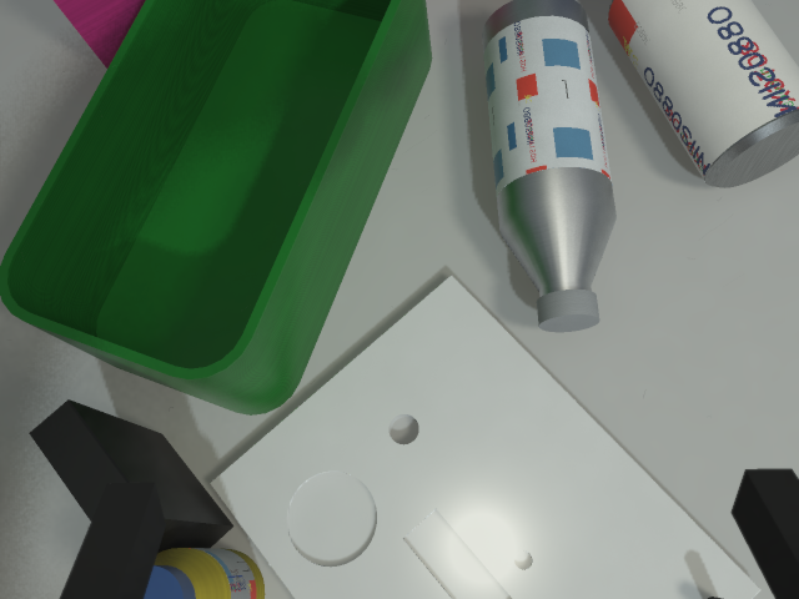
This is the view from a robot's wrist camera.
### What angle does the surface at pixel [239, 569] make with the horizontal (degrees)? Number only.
90

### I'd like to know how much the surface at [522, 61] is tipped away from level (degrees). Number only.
23

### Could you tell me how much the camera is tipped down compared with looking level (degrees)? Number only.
70

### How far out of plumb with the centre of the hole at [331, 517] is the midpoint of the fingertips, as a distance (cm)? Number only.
7.3

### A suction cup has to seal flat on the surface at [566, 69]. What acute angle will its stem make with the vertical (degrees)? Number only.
20

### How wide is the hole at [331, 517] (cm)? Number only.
4.7

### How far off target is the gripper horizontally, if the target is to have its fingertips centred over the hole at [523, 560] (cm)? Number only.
2.6

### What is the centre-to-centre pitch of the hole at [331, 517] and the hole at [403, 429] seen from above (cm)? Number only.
5.8

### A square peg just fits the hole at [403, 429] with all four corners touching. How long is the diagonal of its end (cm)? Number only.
1.6

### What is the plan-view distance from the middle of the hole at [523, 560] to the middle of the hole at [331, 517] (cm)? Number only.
9.7

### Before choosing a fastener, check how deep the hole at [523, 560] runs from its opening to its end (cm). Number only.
0.4

